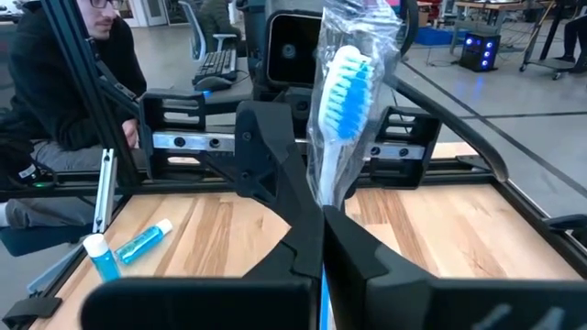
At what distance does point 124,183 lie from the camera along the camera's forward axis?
1.942 ft

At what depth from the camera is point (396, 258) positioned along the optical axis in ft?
0.216

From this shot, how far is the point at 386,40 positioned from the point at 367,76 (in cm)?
1.5

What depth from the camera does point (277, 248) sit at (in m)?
0.070

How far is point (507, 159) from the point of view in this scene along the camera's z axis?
2.236 metres

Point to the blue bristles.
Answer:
(327, 198)

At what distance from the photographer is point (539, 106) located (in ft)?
9.879

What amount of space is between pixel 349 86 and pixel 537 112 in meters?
3.694

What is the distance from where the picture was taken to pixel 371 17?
10.6 cm

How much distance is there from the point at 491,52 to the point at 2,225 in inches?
197.14

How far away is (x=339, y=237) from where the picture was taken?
3.07 inches

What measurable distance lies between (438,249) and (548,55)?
5185mm

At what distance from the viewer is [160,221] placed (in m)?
0.531

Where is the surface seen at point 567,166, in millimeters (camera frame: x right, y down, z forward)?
(1972, 7, 2119)

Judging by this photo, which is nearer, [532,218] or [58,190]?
[532,218]

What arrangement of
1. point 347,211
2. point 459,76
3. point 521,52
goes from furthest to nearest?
1. point 521,52
2. point 459,76
3. point 347,211

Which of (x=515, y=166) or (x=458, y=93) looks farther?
(x=458, y=93)

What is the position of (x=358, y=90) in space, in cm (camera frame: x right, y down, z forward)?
(2.3, -2.7, 10.5)
